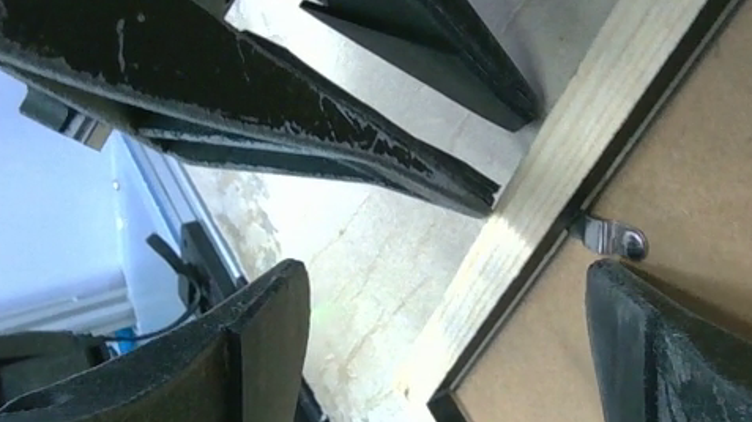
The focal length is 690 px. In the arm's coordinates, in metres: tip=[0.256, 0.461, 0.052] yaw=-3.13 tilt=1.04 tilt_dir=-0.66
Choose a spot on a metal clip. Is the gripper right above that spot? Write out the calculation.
Metal clip: pixel (612, 238)
Going straight down, the gripper lands at: (518, 251)
Offset right in the image ≈ 0.020 m
Offset up in the image ≈ 0.008 m
Image right, in the arm's axes = (cos(yaw), sin(yaw)) = (cos(-3.13), sin(-3.13)) = (-1.000, -0.012)
Image up, in the arm's axes = (-sin(yaw), cos(yaw)) = (0.012, -1.000)
Move = offset right × image right + offset up × image up = 0.020 × (-1.000, -0.012) + 0.008 × (0.012, -1.000) = (-0.020, -0.008) m
Target = tip + move = (0.256, 0.461) + (-0.020, -0.008) = (0.236, 0.453) m
Distance to move = √((-0.020)² + (-0.008)²) = 0.022 m
Lined up (within 0.02 m)? 0.022 ≥ 0.02, so no
